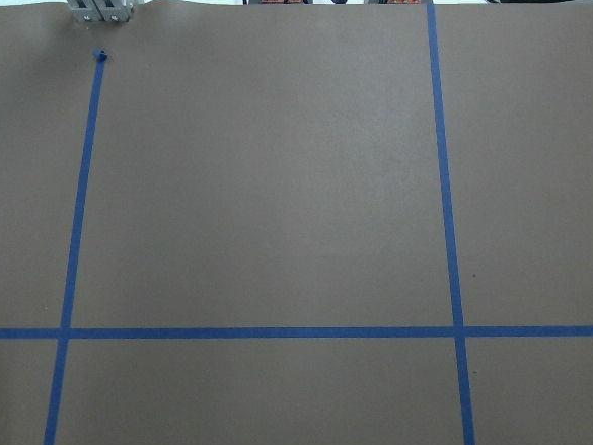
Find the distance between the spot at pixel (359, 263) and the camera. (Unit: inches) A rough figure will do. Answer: 19
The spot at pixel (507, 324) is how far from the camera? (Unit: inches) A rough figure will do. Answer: 18
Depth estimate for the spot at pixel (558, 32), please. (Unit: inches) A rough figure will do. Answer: 22
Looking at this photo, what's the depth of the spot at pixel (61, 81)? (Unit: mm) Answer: 558
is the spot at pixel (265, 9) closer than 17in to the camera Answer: No
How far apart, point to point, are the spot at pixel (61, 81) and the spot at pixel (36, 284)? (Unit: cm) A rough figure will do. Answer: 24
